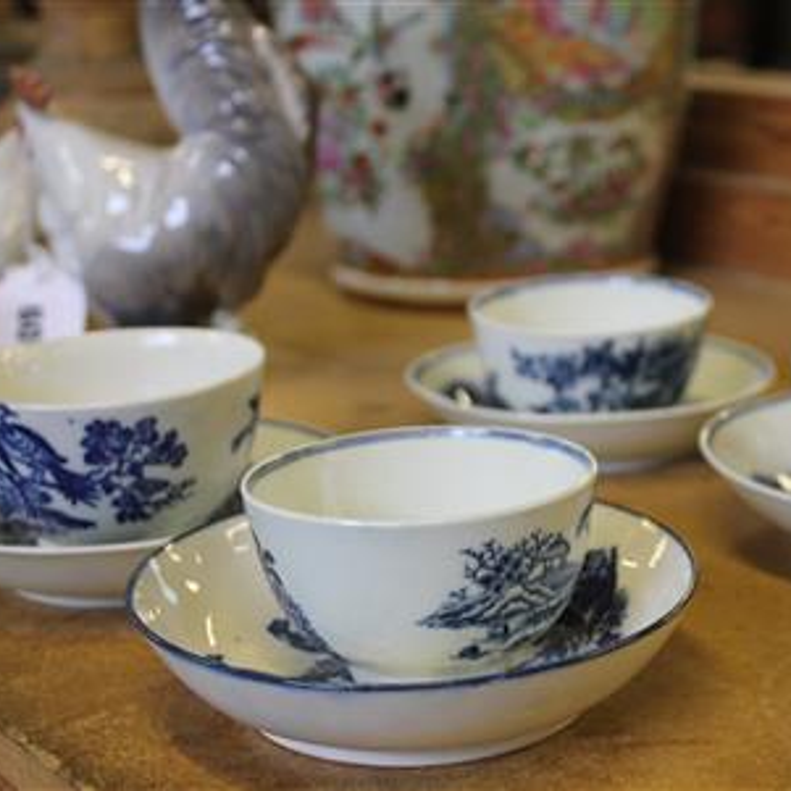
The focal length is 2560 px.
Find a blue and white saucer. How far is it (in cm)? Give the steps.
Position in the image: (382, 710)
Edge pixels: (161, 653), (671, 632)
Size in pixels = sqrt((671 - 161)^2 + (653 - 632)^2) = 510 px
Physical size: about 11.0 cm
Depth = focal length * physical size / size in pixels = 2560 * 11.0 / 510 = 55.2 cm
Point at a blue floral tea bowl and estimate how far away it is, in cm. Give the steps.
Position in the image: (424, 545)
Edge pixels: (258, 550), (587, 537)
Size in pixels = sqrt((587 - 258)^2 + (550 - 537)^2) = 329 px
Physical size: about 7.1 cm
Depth = focal length * physical size / size in pixels = 2560 * 7.1 / 329 = 55.2 cm
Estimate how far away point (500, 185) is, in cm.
90.2
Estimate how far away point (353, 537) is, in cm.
54.0
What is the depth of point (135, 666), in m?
0.599
